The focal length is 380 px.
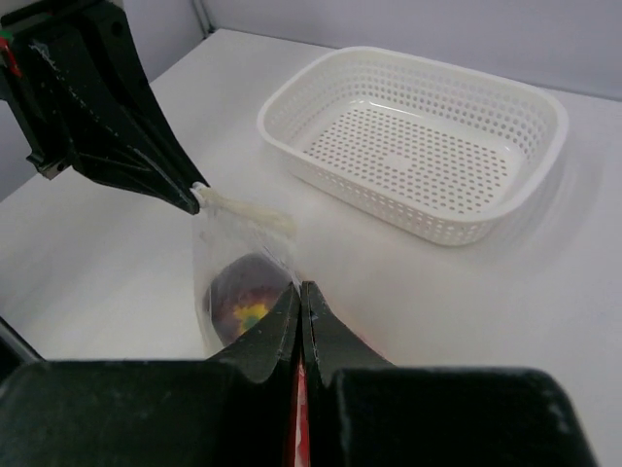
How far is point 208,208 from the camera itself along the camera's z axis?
0.823ft

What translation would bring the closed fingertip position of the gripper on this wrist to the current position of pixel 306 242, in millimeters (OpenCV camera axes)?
(-2, -13, 334)

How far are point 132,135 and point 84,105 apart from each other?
29 mm

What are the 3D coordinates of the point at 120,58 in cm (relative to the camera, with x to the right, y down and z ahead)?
(-10.6, -9.9, 20.9)

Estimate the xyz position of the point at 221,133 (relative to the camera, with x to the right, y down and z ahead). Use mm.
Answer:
(-152, -174, 644)

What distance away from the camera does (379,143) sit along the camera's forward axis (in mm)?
561

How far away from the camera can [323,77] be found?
0.580 metres

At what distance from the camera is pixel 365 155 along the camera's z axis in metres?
0.552

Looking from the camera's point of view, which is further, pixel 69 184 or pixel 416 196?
pixel 69 184

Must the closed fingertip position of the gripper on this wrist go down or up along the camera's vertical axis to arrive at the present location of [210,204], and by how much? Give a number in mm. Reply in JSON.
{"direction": "up", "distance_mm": 41}

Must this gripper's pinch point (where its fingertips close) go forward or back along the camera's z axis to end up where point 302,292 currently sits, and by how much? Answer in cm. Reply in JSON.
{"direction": "back", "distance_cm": 2.1}

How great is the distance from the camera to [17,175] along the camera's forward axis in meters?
0.713

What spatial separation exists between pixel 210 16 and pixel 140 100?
81.1 cm

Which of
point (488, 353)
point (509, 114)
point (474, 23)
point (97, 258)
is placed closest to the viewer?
point (488, 353)

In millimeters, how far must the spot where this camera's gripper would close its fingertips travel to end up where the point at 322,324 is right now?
51

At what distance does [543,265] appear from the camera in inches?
16.22

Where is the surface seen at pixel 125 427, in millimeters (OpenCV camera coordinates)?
(-15, 15, 30)

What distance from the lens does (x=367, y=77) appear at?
591 millimetres

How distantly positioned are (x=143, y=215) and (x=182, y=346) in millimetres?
229

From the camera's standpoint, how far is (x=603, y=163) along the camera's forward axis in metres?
0.476

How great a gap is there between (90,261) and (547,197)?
23.89 inches

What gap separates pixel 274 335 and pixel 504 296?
377mm

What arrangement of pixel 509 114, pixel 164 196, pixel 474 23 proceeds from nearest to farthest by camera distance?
1. pixel 164 196
2. pixel 509 114
3. pixel 474 23

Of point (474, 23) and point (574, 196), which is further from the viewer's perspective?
point (474, 23)

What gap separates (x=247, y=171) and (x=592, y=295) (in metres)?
0.458

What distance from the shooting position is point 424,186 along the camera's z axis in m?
0.499

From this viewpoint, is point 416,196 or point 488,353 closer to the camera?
point 488,353
